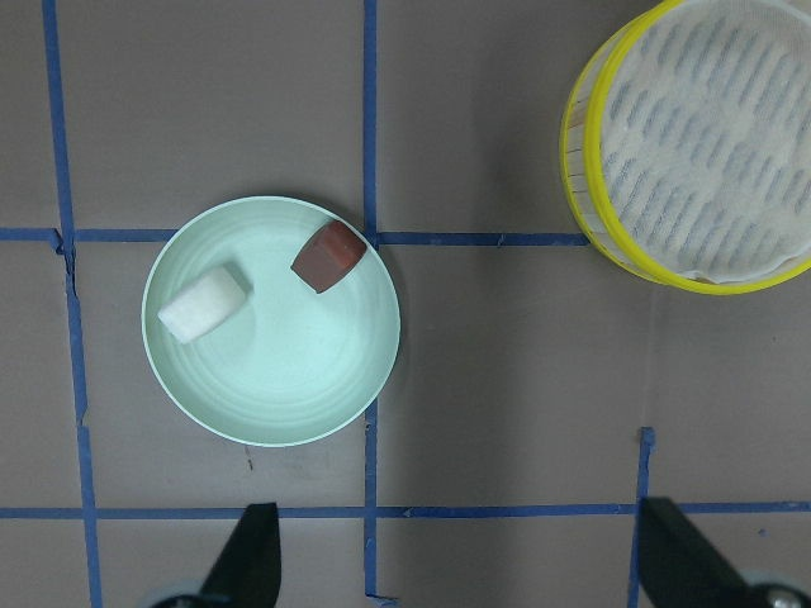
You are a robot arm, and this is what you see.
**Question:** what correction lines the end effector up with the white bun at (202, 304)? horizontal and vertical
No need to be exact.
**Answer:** Left 17 cm, up 3 cm

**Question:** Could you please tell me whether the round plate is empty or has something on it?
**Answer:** It has something on it

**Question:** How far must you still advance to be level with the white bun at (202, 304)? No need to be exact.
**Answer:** 28 cm

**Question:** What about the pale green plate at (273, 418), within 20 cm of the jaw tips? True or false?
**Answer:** False

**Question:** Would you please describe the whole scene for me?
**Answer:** A pale green plate holding a small white piece and a small reddish-brown piece sits on a grey surface marked with a grid of blue tape. At the upper right is a round container with a yellow rim and a white, textured lining or cover. Two dark gripper fingers are visible along the bottom edge.

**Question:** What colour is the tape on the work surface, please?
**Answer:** Blue

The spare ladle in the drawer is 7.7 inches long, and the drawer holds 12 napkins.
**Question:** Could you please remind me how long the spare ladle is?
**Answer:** The spare ladle is 7.7 inches long.

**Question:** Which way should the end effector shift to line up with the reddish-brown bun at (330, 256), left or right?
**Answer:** Left

